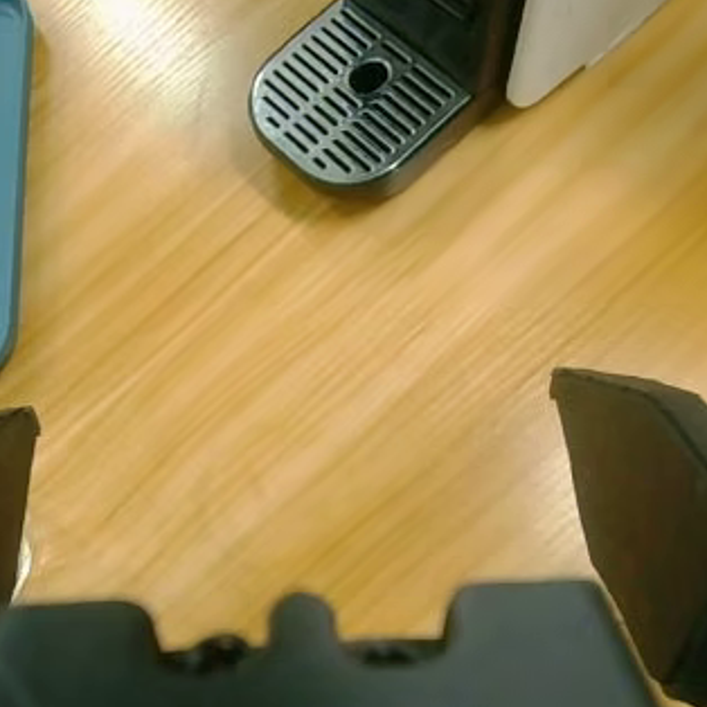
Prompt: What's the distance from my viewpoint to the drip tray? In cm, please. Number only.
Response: 29.6

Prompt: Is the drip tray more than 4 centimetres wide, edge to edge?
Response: Yep

